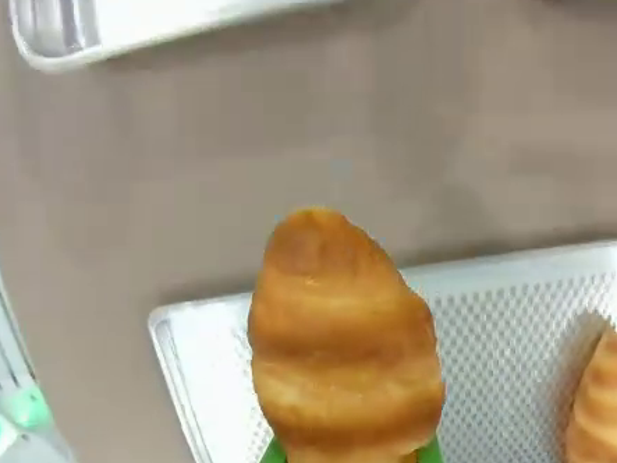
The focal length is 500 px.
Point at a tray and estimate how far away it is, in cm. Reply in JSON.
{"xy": [521, 317], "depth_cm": 31.7}
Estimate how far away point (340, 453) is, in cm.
11.1
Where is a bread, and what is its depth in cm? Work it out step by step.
Location: (347, 375)
Edge pixels: (268, 420), (442, 389)
Size in the image = √((442 - 268)² + (420 - 389)²) = 177 px
Physical size ≈ 4.3 cm
Depth = focal length × physical size / size in the image = 500 × 4.3 / 177 = 12.1 cm
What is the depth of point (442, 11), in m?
0.245
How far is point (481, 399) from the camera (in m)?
0.341
